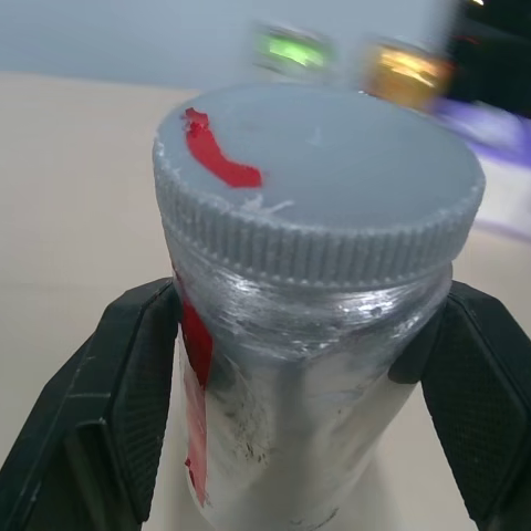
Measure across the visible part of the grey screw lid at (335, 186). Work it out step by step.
Actual size: about 5.0 cm
Opposite edges: (155, 176), (482, 195)
Size in pixels = sqrt((482 - 155)^2 + (195 - 176)^2) = 328 px
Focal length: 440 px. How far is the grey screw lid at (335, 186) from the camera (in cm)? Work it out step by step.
Distance from the camera = focal length * actual size / size in pixels = 440 * 5.0 / 328 = 6.7 cm
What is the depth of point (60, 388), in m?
0.062
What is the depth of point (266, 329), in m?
0.065
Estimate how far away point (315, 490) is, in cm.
9.7
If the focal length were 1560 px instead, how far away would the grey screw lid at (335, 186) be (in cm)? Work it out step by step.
Distance from the camera = focal length * actual size / size in pixels = 1560 * 5.0 / 328 = 23.8 cm
